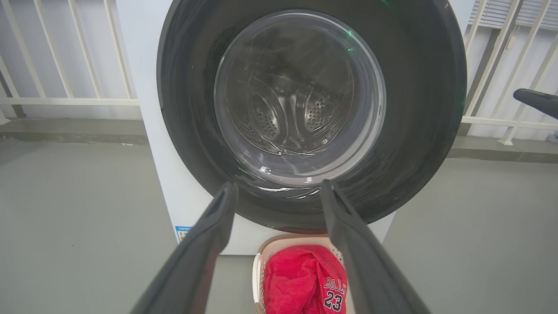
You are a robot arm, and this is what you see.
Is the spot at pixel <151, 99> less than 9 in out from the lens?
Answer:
nope
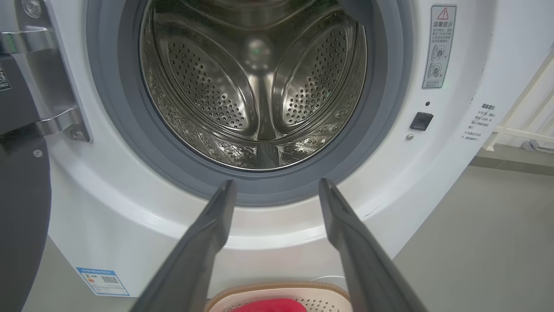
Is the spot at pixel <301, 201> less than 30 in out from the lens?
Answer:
yep
